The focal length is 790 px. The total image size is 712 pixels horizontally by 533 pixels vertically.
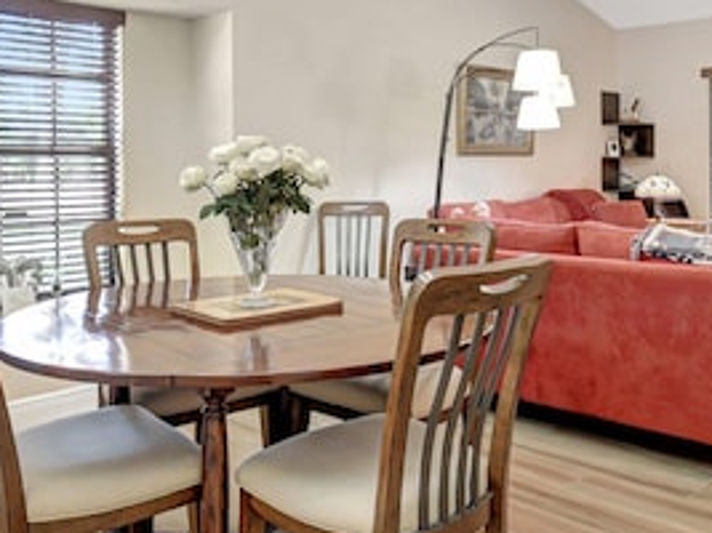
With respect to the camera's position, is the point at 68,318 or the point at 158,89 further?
the point at 158,89

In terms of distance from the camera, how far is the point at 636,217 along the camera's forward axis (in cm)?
652

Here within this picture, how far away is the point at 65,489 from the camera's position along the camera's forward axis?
6.23 ft

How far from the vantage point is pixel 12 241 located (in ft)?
13.2

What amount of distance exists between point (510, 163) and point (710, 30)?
234 cm

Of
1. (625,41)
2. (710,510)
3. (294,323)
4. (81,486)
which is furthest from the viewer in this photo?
(625,41)

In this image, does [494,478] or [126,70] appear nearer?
[494,478]

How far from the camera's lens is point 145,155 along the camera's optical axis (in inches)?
174

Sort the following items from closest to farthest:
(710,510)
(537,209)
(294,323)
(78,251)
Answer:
(294,323)
(710,510)
(78,251)
(537,209)

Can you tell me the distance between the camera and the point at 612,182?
24.3 ft

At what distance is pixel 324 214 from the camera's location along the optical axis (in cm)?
403

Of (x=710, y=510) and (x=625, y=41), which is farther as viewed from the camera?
(x=625, y=41)

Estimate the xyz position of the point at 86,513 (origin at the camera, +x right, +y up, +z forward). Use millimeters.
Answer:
(-604, -540, 1883)

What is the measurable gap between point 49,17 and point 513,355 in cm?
321

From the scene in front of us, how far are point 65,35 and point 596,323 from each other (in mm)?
2999

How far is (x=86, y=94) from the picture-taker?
13.8 feet

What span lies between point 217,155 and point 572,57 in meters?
5.34

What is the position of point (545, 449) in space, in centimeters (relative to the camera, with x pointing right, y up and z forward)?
(80, -74, 345)

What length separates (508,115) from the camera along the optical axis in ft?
20.5

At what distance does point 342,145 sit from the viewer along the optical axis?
16.2 ft

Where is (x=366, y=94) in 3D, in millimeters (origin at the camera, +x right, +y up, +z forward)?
(72, 1135, 5048)

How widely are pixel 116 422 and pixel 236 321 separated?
1.41ft

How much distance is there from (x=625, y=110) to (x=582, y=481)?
17.2ft
